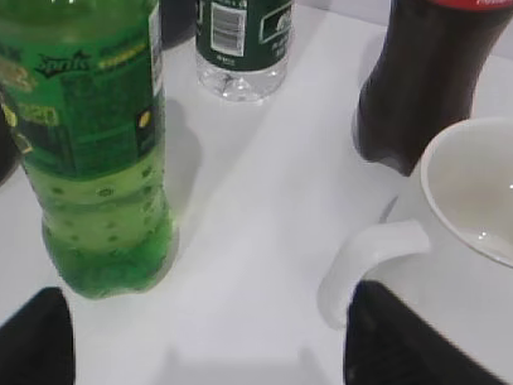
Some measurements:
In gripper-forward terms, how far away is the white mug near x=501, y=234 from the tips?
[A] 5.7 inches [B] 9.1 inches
[A]
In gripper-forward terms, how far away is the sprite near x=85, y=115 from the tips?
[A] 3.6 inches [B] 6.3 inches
[A]
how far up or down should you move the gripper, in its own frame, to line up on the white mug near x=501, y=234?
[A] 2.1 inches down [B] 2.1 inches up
[A]
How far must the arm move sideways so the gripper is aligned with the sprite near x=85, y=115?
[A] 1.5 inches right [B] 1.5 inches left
[B]
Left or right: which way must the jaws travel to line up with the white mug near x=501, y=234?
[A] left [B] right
[B]
